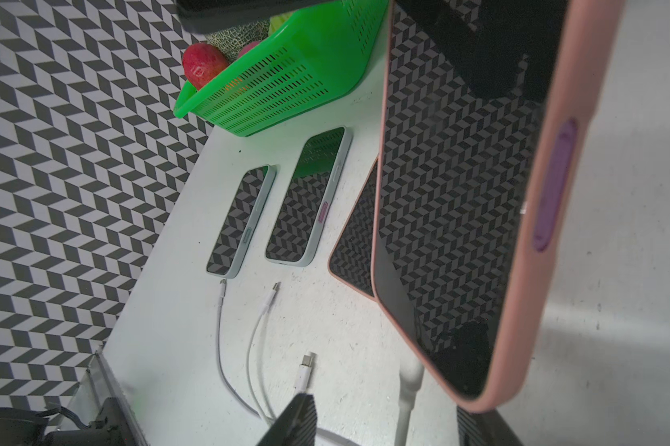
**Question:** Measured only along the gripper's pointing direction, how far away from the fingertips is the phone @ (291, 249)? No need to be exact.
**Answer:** approximately 7in

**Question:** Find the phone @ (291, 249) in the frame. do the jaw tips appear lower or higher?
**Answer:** lower

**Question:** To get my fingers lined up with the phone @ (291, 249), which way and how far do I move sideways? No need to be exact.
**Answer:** left by 3in

